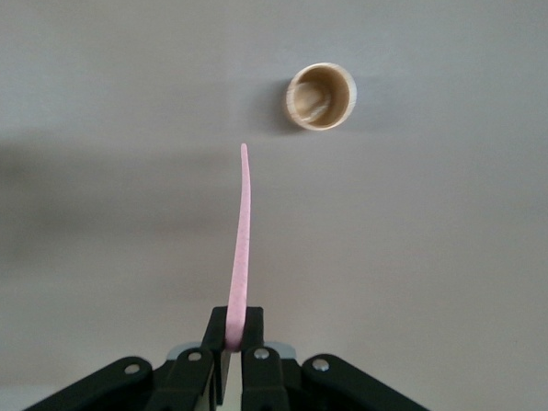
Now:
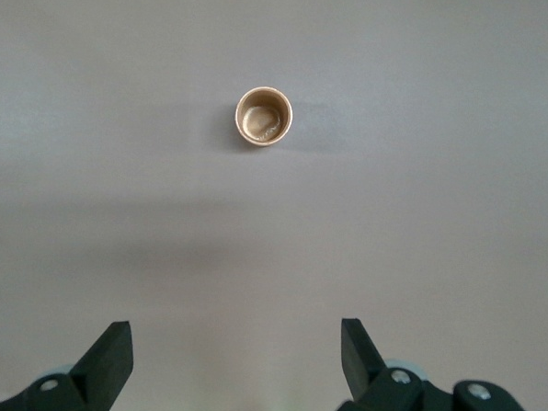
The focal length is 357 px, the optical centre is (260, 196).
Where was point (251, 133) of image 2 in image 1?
[298, 114]
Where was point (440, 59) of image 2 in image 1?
[515, 20]
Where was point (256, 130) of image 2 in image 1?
[302, 109]
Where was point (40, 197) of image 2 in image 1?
[71, 189]
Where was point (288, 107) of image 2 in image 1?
[348, 86]
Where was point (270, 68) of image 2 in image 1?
[318, 38]
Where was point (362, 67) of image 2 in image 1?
[423, 34]
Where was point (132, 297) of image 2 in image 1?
[173, 289]
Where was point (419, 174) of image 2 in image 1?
[482, 154]
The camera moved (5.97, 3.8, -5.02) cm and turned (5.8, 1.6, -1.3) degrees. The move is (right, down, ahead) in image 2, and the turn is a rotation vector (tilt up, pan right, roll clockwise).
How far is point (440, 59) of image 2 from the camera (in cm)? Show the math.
Match in image 1: (515, 20)
Lens distortion: small
Corrected for the turn = (515, 20) rotated by (-5.8, -1.6, 1.3) degrees = (493, 71)
Parallax in x = 493 - 440 = 53 px
Pixels from centre = 493 - 260 = 233 px
Depth = (focal length · move right - pixels from centre · move ahead) / parallax = (357 · 5.97 - 233 · (-5.02)) / 53 = (2131.29 - (-1169.66)) / 53 = 3300.95 / 53 = 62.3 cm
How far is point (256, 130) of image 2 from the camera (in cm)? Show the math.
Match in image 1: (302, 109)
Lens distortion: small
Corrected for the turn = (302, 109) rotated by (-5.8, -1.6, 1.3) degrees = (293, 148)
Parallax in x = 293 - 256 = 37 px
Pixels from centre = 293 - 260 = 33 px
Depth = (focal length · move right - pixels from centre · move ahead) / parallax = (357 · 5.97 - 33 · (-5.02)) / 37 = (2131.29 - (-165.66)) / 37 = 2296.95 / 37 = 62.1 cm
